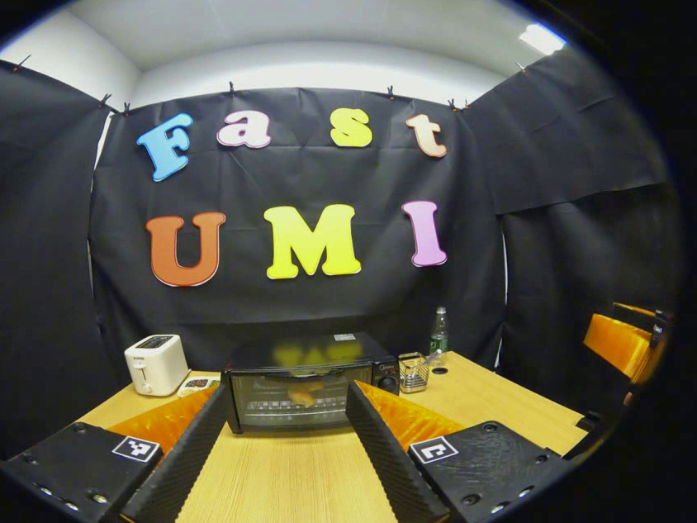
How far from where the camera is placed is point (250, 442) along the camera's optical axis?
366mm

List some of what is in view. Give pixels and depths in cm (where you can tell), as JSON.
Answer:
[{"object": "small dish", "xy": [196, 383]}, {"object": "white toaster", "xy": [156, 363], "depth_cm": 46.5}, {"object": "bottle", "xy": [439, 332], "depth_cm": 73.8}, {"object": "black electric oven", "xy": [305, 383], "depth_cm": 41.4}, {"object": "wooden table", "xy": [280, 491]}, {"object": "wire basket", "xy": [414, 373]}]

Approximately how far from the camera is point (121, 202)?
702 mm

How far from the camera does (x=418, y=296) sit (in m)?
0.974

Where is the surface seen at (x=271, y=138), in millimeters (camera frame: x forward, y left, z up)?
(936, 287, 576)

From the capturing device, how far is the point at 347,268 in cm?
91.7

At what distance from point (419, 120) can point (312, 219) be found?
2.687 ft

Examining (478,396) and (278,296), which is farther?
(278,296)

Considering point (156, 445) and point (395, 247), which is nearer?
point (156, 445)

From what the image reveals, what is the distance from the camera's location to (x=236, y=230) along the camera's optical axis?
0.848 meters

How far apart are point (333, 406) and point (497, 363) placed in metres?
0.985

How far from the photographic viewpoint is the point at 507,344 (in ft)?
3.192

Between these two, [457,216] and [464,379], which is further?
[457,216]

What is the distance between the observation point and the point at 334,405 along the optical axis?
0.426 metres

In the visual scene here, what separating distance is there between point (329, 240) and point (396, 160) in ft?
1.697

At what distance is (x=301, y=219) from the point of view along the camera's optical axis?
0.916 meters

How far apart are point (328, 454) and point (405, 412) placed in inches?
15.68

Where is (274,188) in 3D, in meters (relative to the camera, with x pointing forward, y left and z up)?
(0.919, 0.264, 0.311)
